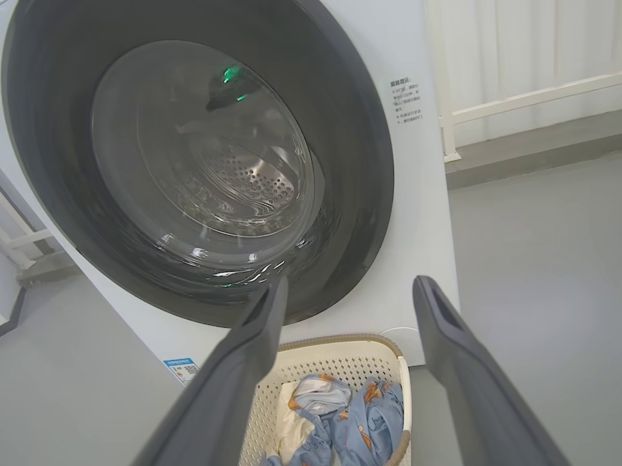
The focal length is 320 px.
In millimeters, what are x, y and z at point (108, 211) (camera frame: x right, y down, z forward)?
(-285, -30, 476)

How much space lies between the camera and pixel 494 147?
123.1cm

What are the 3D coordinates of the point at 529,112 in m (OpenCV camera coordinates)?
(0.883, -0.493, 1.240)

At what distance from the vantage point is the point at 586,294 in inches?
23.28

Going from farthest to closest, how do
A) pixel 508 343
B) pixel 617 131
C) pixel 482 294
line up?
1. pixel 617 131
2. pixel 482 294
3. pixel 508 343

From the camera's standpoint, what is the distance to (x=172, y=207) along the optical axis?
0.51 metres

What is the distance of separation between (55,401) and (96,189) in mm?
800

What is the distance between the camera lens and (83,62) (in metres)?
0.37

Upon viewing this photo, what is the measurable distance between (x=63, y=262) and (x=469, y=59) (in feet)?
6.87

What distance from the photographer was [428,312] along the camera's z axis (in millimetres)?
86

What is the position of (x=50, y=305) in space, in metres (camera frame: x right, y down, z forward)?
(-1.196, 0.338, 1.518)

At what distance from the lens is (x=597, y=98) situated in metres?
1.17

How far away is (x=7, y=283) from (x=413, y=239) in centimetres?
197.6

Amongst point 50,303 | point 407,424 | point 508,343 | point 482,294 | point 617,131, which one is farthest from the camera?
point 50,303

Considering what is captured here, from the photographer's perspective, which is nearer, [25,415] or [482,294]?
[482,294]

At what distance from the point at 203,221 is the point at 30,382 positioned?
99.9 cm

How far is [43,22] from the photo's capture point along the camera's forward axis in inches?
13.50

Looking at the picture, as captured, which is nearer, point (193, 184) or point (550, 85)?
point (193, 184)

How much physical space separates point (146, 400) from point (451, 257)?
0.78 m

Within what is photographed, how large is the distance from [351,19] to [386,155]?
13.8cm

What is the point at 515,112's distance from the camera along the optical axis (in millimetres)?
1253

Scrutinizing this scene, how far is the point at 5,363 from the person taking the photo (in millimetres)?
1185

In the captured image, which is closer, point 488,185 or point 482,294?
point 482,294
